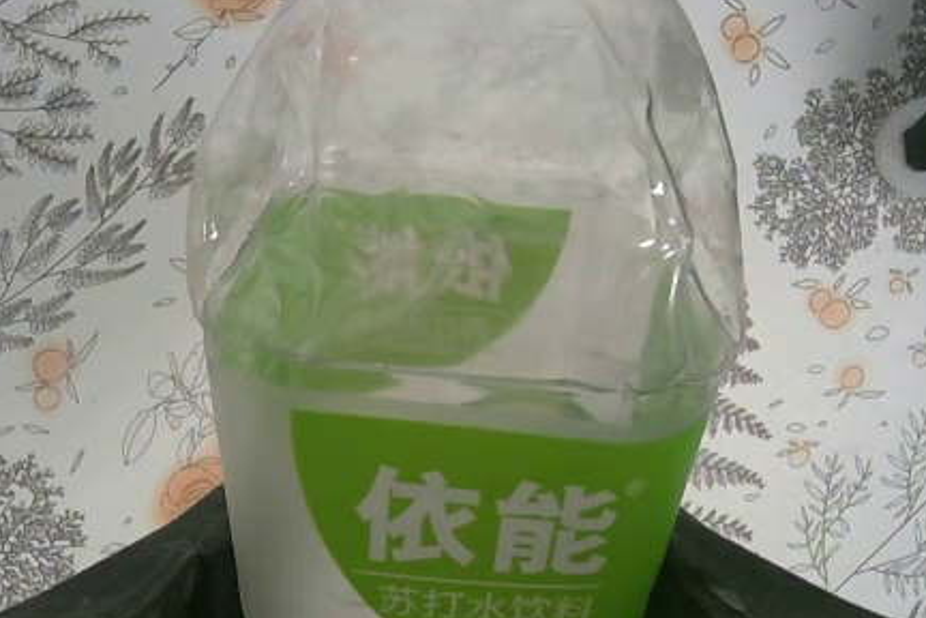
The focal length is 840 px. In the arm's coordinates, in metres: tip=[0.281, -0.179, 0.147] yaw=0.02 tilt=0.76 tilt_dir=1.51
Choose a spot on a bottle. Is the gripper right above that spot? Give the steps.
Bottle: pixel (466, 614)
Where the gripper would land: (442, 476)
Offset right in the image ~ -0.002 m
Offset up in the image ~ -0.002 m
Image right, in the arm's axes = (cos(yaw), sin(yaw)) = (cos(0.02), sin(0.02)) = (1.000, 0.020)
Image up, in the arm's axes = (-sin(yaw), cos(yaw)) = (-0.020, 1.000)
Move = offset right * image right + offset up * image up = -0.002 * (1.000, 0.020) + (-0.002) * (-0.020, 1.000) = (-0.002, -0.002) m
Target = tip + move = (0.281, -0.179) + (-0.002, -0.002) = (0.279, -0.181) m
Distance to move = sqrt((-0.002)**2 + (-0.002)**2) = 0.003 m
Lined up (within 0.02 m)? 0.003 < 0.02, so yes
